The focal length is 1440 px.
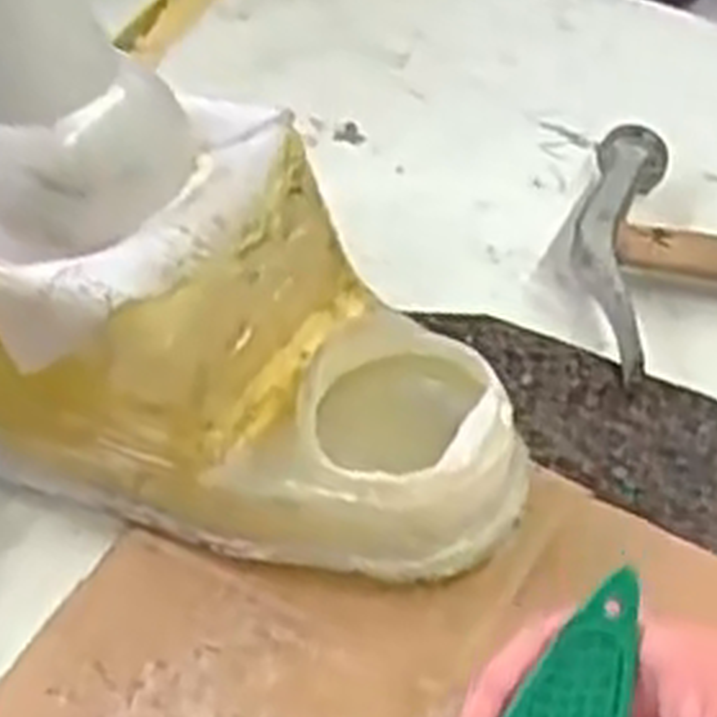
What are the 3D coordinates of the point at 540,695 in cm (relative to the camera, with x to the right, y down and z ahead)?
(4.5, 8.4, 35.3)

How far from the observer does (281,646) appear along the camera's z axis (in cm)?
49.2

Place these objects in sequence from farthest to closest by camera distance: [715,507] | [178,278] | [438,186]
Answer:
[438,186] > [715,507] > [178,278]

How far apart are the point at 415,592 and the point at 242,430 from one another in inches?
3.21

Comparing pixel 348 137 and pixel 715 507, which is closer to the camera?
pixel 715 507

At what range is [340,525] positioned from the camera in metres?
0.480

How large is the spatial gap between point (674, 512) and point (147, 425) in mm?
195

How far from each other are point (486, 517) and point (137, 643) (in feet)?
0.417

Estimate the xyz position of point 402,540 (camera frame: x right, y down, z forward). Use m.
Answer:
(0.015, 0.061, 0.479)

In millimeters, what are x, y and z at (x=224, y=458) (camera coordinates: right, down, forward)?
(-45, 34, 494)

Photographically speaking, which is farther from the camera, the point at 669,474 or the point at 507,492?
the point at 669,474

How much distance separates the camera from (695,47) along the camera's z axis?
28.87 inches

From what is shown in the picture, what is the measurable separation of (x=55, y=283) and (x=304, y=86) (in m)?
0.282

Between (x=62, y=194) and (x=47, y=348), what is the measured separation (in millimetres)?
54

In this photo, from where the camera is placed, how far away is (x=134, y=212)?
46.4 cm

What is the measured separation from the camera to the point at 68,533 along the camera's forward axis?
0.552 metres

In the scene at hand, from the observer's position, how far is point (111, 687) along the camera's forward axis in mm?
488

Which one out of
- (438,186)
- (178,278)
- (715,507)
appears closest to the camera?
(178,278)

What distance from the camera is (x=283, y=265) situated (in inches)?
19.52

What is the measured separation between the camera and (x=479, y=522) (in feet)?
1.589

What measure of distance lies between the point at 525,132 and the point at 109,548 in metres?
0.291

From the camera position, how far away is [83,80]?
1.526ft

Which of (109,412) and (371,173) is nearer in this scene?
(109,412)
